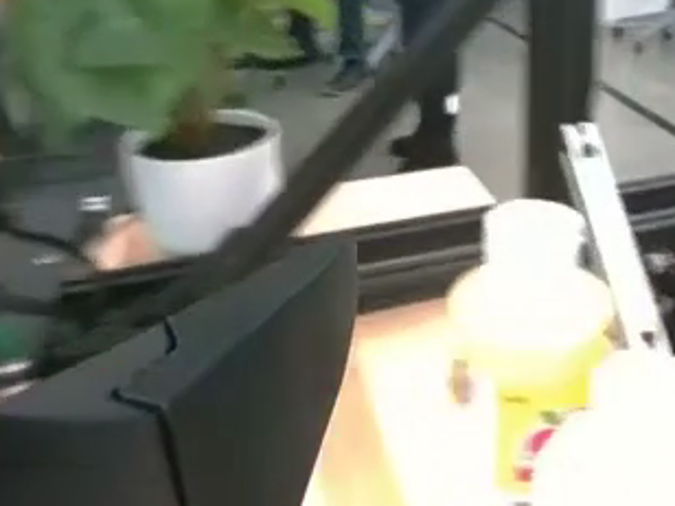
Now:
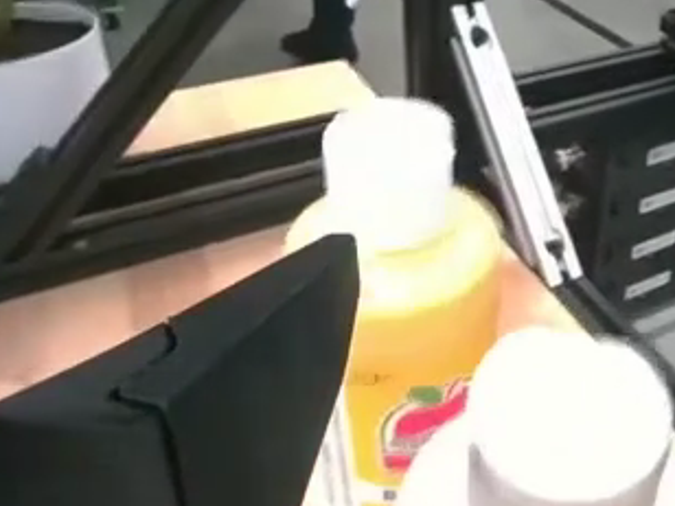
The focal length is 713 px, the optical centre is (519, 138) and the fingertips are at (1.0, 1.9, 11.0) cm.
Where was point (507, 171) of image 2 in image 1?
[608, 268]
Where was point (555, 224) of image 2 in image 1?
[651, 317]
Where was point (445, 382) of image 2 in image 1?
[568, 409]
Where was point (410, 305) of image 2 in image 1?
[549, 346]
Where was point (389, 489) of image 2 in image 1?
[518, 499]
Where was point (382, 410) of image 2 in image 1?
[520, 430]
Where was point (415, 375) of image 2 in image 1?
[547, 401]
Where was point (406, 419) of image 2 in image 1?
[537, 437]
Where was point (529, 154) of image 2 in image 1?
[629, 254]
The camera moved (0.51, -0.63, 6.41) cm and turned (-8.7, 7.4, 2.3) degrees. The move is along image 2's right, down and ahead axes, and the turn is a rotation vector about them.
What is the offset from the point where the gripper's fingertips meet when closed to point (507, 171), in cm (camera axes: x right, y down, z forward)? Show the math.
Match in image 1: (608, 268)
Lens distortion: small
Corrected for the turn = (608, 268) rotated by (8.7, -7.4, -2.3) degrees = (518, 156)
Parallax in y = 156 - 171 = -15 px
Pixels from centre = 156 - 138 = 18 px
Depth = (focal length * move down - pixels from centre * move ahead) / parallax = (713 * (-0.63) - 18 * 6.41) / (-15) = (-449.19 - 115.38) / (-15) = -564.57 / (-15) = 37.6 cm
Right of the camera = (x - centre x) * depth / focal length = (507 - 519) * 37.6 / 713 = -0.6 cm
Down from the camera = (y - centre y) * depth / focal length = (171 - 138) * 37.6 / 713 = 1.7 cm
From the fingertips = (right, down, depth) - fingertips = (-0.6, 1.7, 37.6) - (1.0, 1.9, 11.0) = (-1.6, -0.2, 26.6) cm
If I closed now, would that point be between the fingertips? no
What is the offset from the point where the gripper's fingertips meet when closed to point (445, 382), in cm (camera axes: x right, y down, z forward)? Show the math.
Match in image 1: (568, 409)
Lens distortion: small
Corrected for the turn = (568, 409) rotated by (8.7, -7.4, -2.3) degrees = (484, 290)
Parallax in y = 290 - 382 = -92 px
Pixels from centre = 290 - 138 = 152 px
Depth = (focal length * move down - pixels from centre * move ahead) / parallax = (713 * (-0.63) - 152 * 6.41) / (-92) = (-449.19 - 974.32) / (-92) = -1423.51 / (-92) = 15.5 cm
Right of the camera = (x - centre x) * depth / focal length = (445 - 519) * 15.5 / 713 = -1.6 cm
Down from the camera = (y - centre y) * depth / focal length = (382 - 138) * 15.5 / 713 = 5.3 cm
From the fingertips = (right, down, depth) - fingertips = (-1.6, 5.3, 15.5) - (1.0, 1.9, 11.0) = (-2.6, 3.4, 4.5) cm
If I closed now, would that point be between the fingertips? no
